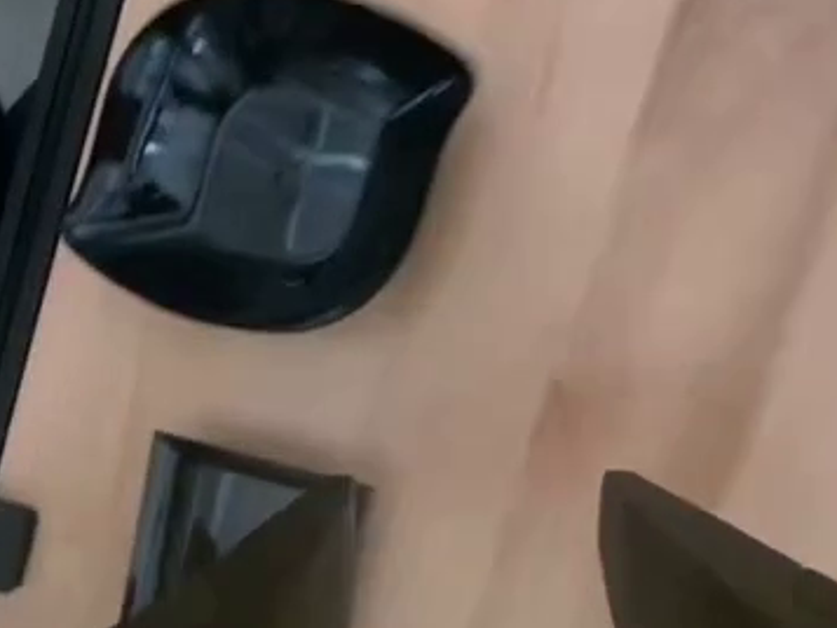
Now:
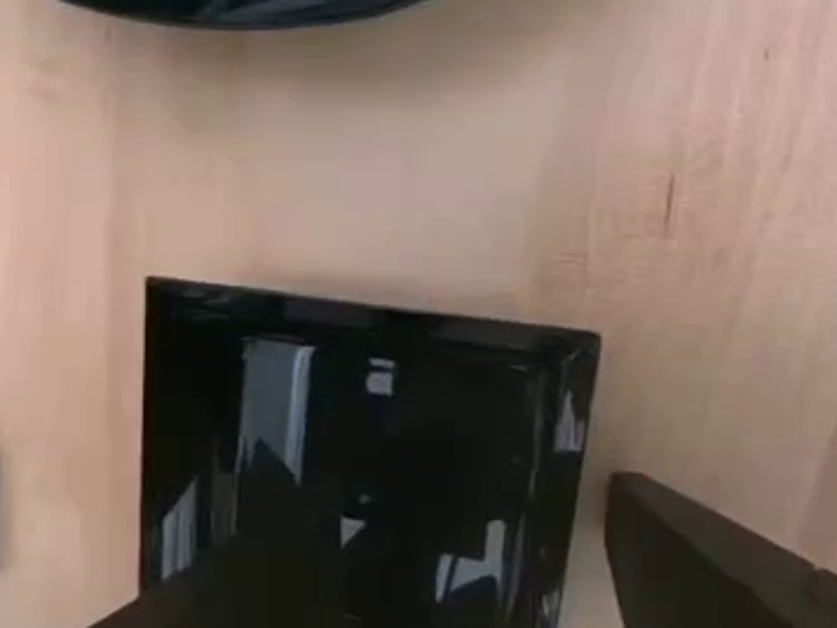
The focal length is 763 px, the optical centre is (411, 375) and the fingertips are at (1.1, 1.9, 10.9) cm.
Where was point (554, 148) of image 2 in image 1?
[374, 384]
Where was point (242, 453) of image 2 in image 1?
[190, 526]
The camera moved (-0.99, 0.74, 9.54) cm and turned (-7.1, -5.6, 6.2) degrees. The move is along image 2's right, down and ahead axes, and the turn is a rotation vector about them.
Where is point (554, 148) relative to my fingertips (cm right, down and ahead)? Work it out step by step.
In image 1: (374, 384)
Lens distortion: small
With the camera's turn undone = (374, 384) rotated by (7.1, 5.6, -6.2) degrees = (445, 289)
Shift in y = 289 - 148 = 141 px
Pixels from centre = 289 - 375 = -86 px
Depth = (focal length * move down - pixels from centre * move ahead) / shift = (763 * 0.74 - (-86) * 9.54) / 141 = (564.62 - (-820.44)) / 141 = 1385.06 / 141 = 9.8 cm
Right of the camera = (x - centre x) * depth / focal length = (554 - 411) * 9.8 / 763 = 1.8 cm
Down from the camera = (y - centre y) * depth / focal length = (148 - 375) * 9.8 / 763 = -2.9 cm
Offset = (right, down, depth) - fingertips = (1.8, -2.9, 9.8) - (1.1, 1.9, 10.9) = (0.7, -4.8, -1.1) cm
Would closing now pinch that exact spot? no
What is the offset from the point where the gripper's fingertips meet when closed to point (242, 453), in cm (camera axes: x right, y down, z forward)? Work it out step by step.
In image 1: (190, 526)
Lens distortion: small
With the camera's turn undone = (190, 526) rotated by (7.1, 5.6, -6.2) degrees = (284, 446)
Shift in x = 284 - 242 = 42 px
Pixels from centre = 284 - 411 = -127 px
Depth = (focal length * move right - pixels from centre * move ahead) / shift = (763 * (-0.99) - (-127) * 9.54) / 42 = (-755.37 - (-1211.58)) / 42 = 456.21 / 42 = 10.9 cm
Right of the camera = (x - centre x) * depth / focal length = (242 - 411) * 10.9 / 763 = -2.4 cm
Down from the camera = (y - centre y) * depth / focal length = (453 - 375) * 10.9 / 763 = 1.1 cm
Offset = (right, down, depth) - fingertips = (-2.4, 1.1, 10.9) - (1.1, 1.9, 10.9) = (-3.5, -0.8, 0.0) cm
Would closing now pinch that exact spot? maybe
